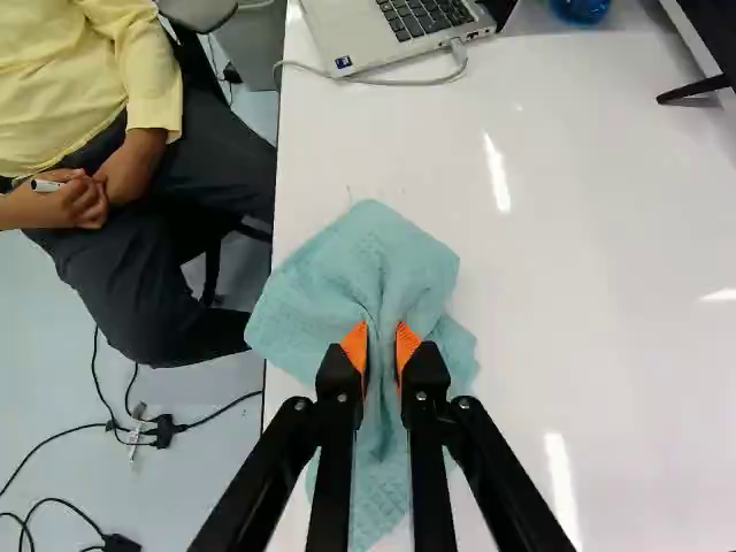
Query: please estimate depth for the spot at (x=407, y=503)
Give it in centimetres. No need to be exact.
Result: 17 centimetres or so.
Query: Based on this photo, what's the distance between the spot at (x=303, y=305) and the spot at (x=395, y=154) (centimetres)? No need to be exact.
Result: The distance is about 20 centimetres.
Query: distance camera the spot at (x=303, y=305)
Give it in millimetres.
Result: Roughly 209 millimetres from the viewpoint.
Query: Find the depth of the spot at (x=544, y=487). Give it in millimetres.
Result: I'd say 201 millimetres.
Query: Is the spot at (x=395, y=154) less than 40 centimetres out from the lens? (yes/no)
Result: yes
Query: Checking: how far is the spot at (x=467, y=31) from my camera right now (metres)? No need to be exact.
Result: Depth: 0.34 metres.
